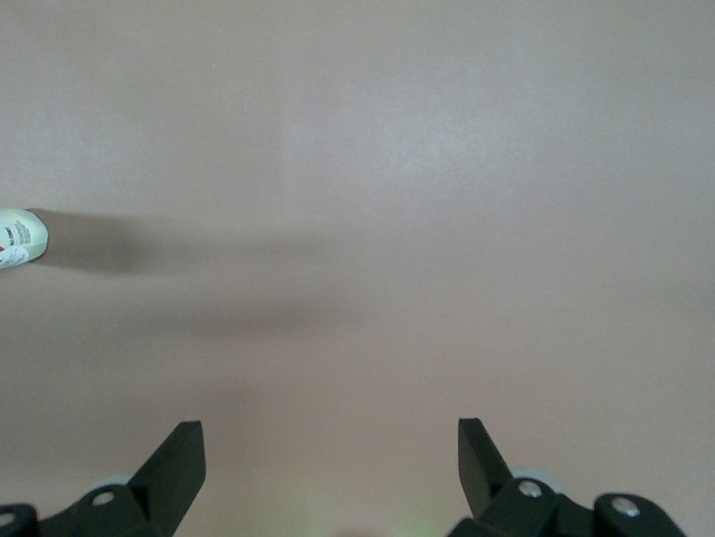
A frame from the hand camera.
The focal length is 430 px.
Between the spot at [550, 377] and the spot at [30, 231], the object deeper in the scene is the spot at [550, 377].
The spot at [199, 454] sits 0.15 metres from the camera.
Of the spot at [609, 479] and the spot at [291, 169], the camera is closer to the spot at [291, 169].
The spot at [406, 410] appears at a camera distance of 0.65 metres.
Along the camera's viewing axis, the spot at [658, 175] is 0.59 metres out.
